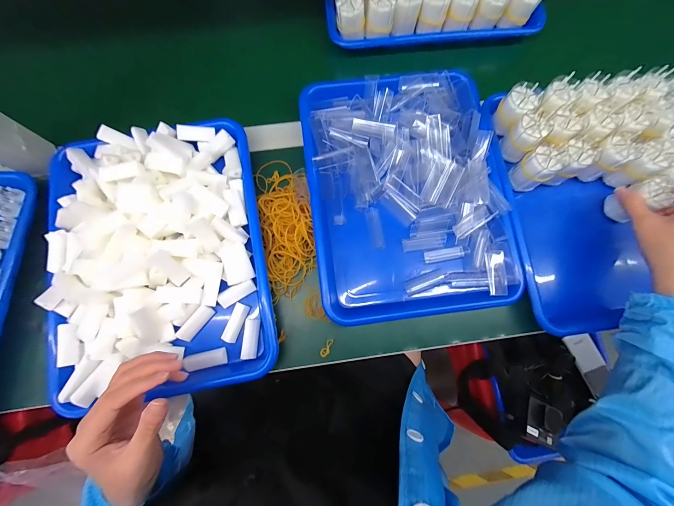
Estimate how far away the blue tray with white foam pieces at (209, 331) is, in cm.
34.2
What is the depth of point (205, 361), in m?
0.336
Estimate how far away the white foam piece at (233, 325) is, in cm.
34.5
